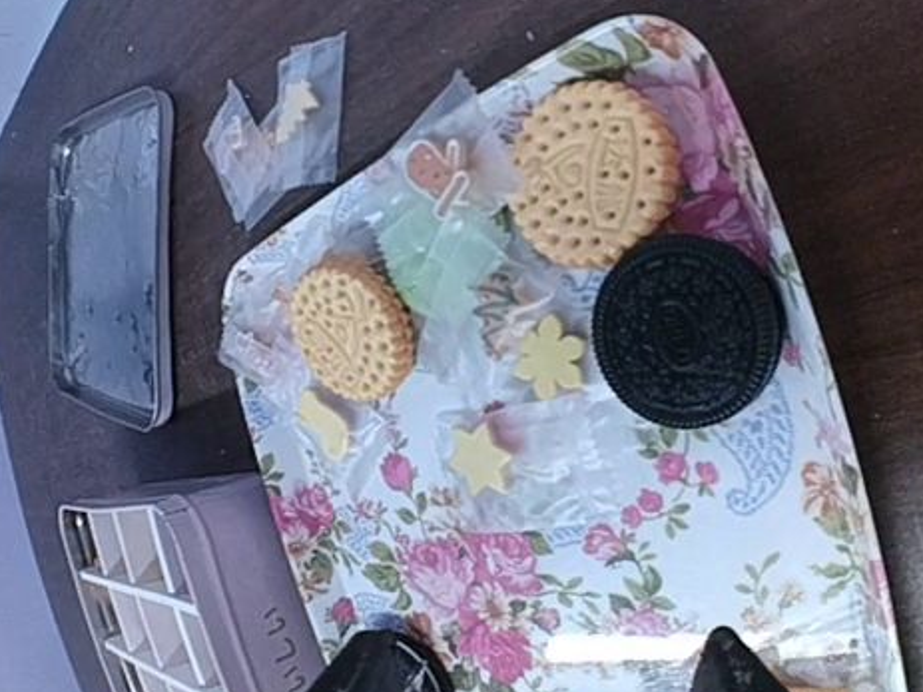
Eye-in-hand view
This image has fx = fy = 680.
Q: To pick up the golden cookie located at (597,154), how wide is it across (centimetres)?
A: Approx. 4.6 cm
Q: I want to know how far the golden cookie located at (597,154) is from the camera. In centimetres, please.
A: Approx. 16.6 cm
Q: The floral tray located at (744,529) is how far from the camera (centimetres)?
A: Approx. 16.0 cm
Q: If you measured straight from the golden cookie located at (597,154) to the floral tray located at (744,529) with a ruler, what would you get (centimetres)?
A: Approx. 10.2 cm
